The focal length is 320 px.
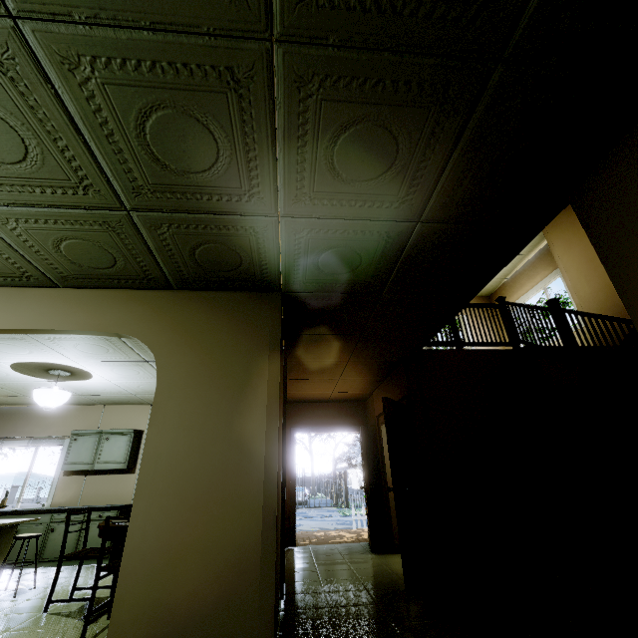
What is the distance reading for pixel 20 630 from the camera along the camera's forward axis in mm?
2973

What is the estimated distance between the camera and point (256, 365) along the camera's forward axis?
2758 mm

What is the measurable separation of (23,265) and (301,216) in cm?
234

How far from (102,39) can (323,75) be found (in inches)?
36.3

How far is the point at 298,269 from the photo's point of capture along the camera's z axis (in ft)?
9.13

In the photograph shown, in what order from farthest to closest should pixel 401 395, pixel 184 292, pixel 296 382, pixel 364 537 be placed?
pixel 364 537, pixel 296 382, pixel 401 395, pixel 184 292

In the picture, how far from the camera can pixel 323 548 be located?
236 inches

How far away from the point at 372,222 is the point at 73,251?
7.55 ft

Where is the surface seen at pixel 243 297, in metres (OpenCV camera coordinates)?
(-0.72, -0.20, 3.05)

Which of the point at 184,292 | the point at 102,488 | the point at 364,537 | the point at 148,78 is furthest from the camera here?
the point at 364,537

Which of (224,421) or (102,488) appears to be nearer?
(224,421)

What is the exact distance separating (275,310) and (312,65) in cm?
195

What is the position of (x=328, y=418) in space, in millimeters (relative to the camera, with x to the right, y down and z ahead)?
(219, 2296, 7383)

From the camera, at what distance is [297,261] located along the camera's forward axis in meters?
2.68

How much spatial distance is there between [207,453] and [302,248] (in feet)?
5.68

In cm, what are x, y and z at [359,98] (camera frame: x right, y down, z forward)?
(20, -107, 154)

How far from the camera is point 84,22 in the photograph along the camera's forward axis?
1.28m

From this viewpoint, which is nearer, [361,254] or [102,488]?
[361,254]

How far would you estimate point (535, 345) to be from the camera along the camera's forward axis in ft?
16.6

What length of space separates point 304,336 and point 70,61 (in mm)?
3143

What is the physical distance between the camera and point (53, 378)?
5.27 meters

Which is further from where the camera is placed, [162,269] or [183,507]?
[162,269]

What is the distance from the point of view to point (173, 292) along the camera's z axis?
9.86ft
